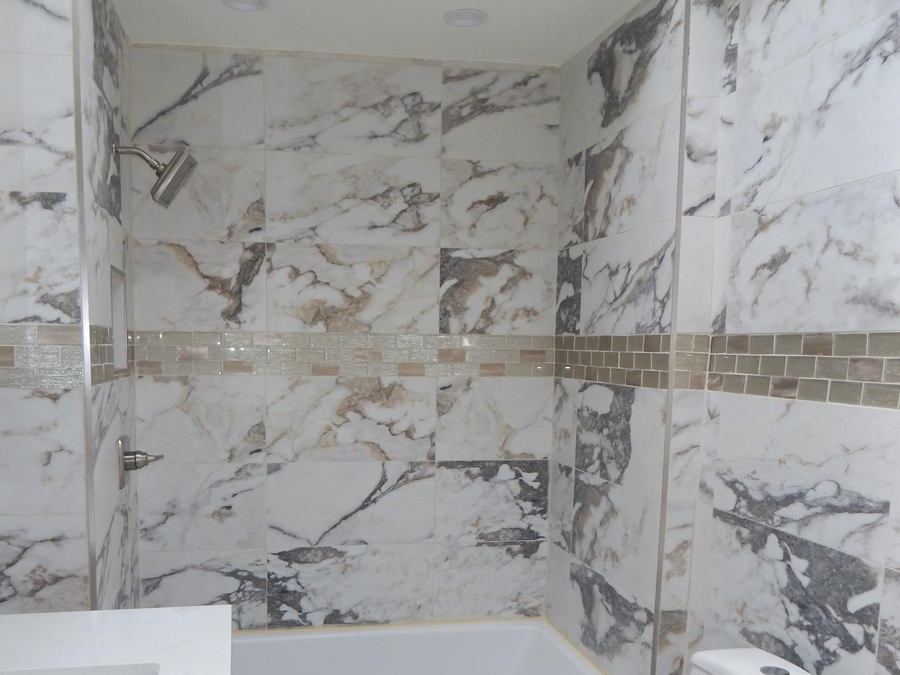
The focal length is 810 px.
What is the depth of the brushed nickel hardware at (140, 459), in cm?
245.6
